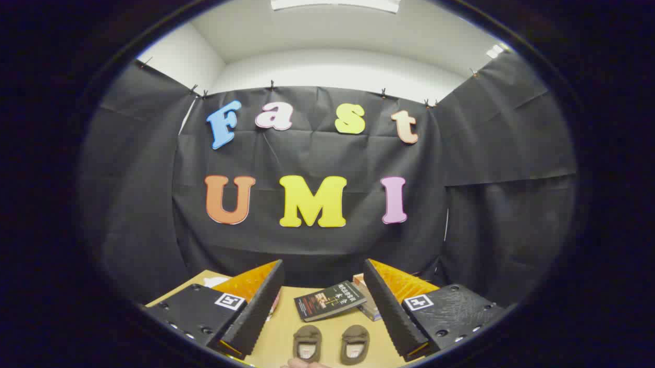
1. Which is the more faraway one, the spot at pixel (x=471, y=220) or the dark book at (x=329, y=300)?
The spot at pixel (x=471, y=220)
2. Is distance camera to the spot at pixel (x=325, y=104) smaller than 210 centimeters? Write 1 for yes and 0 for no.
1
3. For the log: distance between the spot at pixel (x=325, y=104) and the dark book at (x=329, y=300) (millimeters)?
1242 millimeters
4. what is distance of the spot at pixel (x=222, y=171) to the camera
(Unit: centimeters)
86.7 centimeters
